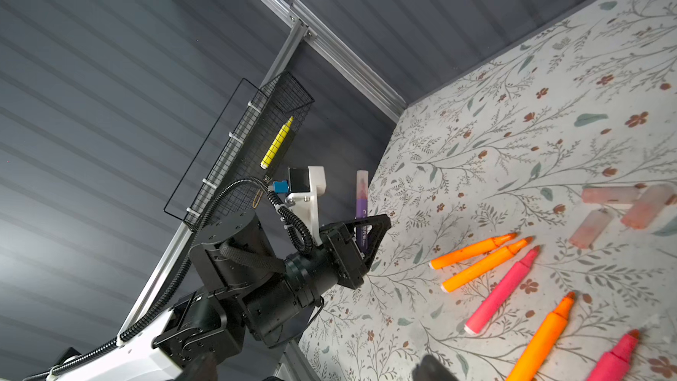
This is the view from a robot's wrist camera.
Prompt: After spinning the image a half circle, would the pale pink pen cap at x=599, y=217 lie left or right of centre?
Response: left

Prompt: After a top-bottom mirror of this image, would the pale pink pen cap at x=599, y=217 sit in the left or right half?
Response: right

